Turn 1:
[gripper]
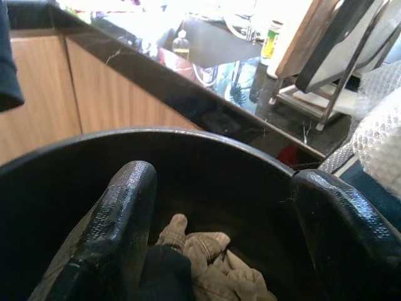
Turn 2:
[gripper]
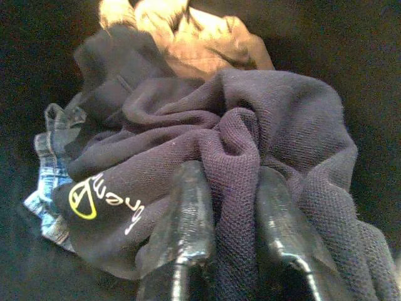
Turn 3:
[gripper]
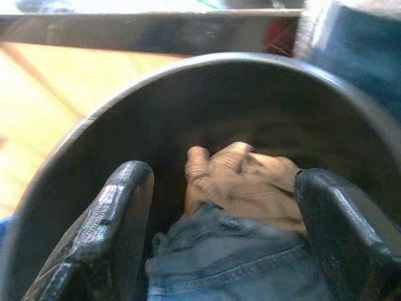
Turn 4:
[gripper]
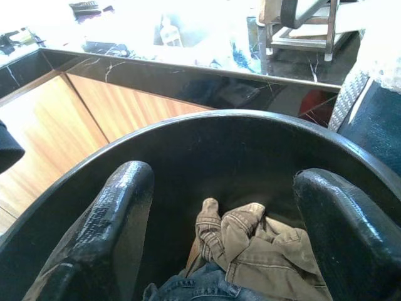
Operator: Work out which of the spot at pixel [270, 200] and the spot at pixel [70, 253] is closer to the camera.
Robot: spot at pixel [70, 253]
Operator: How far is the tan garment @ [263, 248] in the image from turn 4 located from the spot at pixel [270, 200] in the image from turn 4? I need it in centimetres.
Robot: 5.5
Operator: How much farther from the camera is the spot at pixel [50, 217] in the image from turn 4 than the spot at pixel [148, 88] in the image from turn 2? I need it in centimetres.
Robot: 5.7
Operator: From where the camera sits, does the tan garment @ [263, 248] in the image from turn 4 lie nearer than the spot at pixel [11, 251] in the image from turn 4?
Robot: No
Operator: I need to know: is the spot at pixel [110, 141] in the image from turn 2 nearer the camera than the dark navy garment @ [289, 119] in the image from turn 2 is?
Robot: No
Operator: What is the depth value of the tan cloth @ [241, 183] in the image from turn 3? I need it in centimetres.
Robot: 33.2
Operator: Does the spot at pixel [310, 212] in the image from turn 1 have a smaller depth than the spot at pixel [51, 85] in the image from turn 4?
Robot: Yes
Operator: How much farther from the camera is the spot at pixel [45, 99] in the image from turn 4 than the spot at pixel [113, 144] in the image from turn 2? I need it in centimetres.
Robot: 84.7
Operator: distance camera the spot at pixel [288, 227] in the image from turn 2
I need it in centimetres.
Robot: 6.1
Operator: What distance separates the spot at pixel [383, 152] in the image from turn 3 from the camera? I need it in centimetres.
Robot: 15.1
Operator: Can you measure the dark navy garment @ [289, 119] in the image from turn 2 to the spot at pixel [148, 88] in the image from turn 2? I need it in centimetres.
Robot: 11.1
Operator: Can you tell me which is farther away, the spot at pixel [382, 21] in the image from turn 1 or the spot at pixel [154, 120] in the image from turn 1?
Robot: spot at pixel [154, 120] in the image from turn 1
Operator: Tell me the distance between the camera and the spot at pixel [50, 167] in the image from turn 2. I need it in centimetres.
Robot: 25.1
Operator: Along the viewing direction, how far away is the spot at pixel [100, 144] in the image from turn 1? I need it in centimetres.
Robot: 25.4
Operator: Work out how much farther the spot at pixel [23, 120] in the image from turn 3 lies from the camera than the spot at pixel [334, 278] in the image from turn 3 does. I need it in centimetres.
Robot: 93.6
